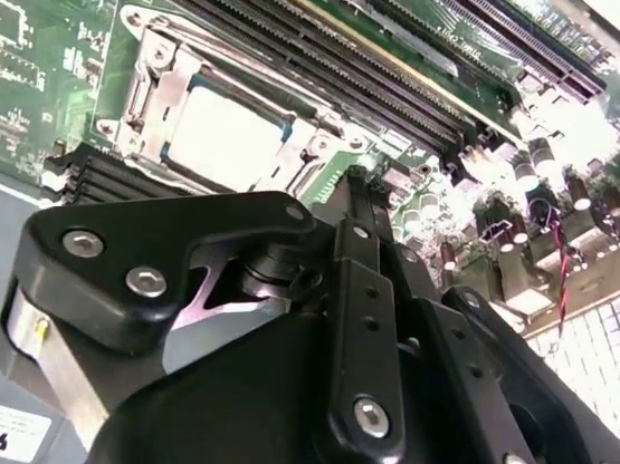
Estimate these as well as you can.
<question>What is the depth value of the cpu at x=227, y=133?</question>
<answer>7.0 inches</answer>
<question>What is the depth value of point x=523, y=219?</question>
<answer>7.8 inches</answer>
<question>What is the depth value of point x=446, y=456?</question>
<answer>2.8 inches</answer>
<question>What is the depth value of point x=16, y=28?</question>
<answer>6.6 inches</answer>
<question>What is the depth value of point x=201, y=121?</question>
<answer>7.0 inches</answer>
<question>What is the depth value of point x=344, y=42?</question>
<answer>6.0 inches</answer>
